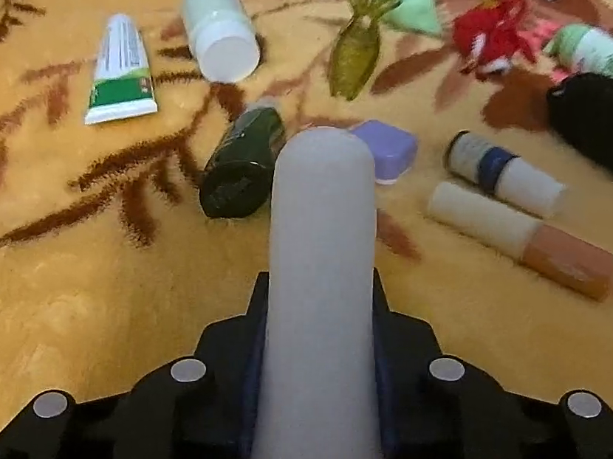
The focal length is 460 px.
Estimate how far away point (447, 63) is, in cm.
31.2
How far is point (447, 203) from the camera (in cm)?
17.8
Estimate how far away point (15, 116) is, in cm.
21.5
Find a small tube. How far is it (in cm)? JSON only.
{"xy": [552, 252], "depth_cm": 14.9}
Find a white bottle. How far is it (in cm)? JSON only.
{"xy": [219, 32], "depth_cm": 24.4}
